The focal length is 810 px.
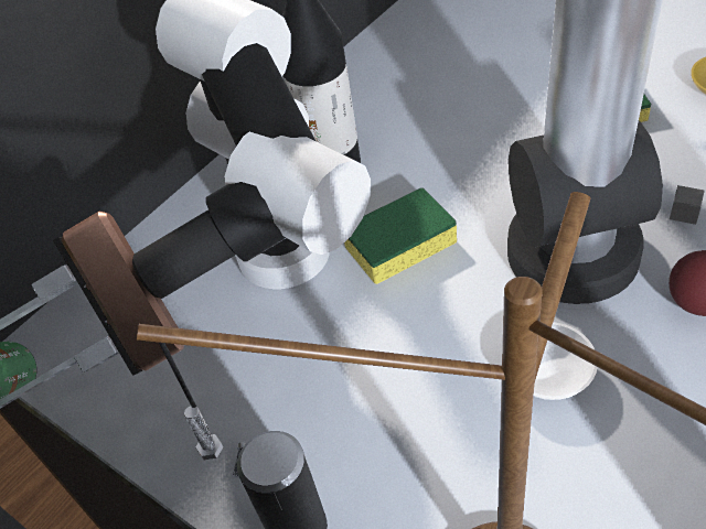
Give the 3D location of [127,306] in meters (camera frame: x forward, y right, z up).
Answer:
(0.669, -0.186, -0.035)

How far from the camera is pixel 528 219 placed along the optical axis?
2.691 ft

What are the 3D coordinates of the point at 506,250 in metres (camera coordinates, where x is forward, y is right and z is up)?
(0.915, 0.175, 0.016)

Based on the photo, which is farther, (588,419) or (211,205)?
(588,419)

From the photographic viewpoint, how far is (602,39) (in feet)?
2.089

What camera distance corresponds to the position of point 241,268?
3.042ft

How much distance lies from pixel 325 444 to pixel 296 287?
0.206 metres

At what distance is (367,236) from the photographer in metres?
0.908

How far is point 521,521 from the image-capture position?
1.815 ft

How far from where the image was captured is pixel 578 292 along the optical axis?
32.87 inches

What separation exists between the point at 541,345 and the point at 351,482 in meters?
0.354

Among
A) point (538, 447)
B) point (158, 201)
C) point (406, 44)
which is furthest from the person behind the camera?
point (406, 44)

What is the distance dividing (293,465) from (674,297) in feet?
1.423

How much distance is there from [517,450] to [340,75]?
0.568 metres

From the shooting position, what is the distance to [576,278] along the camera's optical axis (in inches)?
32.77

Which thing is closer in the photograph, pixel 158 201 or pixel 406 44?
pixel 158 201

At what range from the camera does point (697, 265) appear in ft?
2.584
